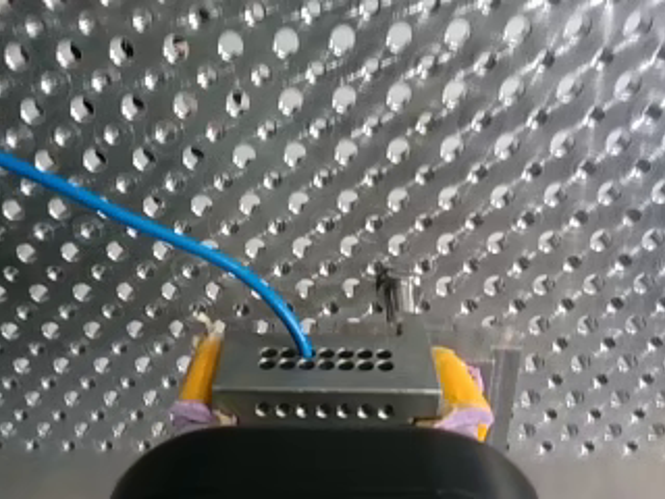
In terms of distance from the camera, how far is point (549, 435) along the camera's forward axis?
0.301 meters

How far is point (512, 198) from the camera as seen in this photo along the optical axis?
247 mm

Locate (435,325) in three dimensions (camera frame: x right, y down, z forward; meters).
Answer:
(0.045, 0.034, 0.276)

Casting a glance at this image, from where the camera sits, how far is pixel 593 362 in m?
0.280

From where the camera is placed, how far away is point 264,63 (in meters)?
0.229

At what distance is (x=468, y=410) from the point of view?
0.129m

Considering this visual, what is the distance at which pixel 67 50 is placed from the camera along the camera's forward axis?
0.231 metres

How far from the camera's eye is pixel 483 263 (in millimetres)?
261

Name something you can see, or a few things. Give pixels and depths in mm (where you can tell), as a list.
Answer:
- blue cable (134,223)
- thin post (391,292): 261 mm
- small metal connector block (323,377): 129 mm

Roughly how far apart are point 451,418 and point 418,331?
2.0cm

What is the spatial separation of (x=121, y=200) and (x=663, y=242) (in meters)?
0.219

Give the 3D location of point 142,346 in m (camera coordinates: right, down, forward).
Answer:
(-0.089, 0.045, 0.289)

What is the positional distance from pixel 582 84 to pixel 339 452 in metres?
0.182

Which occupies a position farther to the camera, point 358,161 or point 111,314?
point 111,314

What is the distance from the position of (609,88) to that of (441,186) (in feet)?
0.221

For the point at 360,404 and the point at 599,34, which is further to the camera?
the point at 599,34

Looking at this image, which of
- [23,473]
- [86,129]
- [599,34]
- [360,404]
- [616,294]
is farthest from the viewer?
[23,473]

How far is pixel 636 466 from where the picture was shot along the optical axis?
12.08 inches
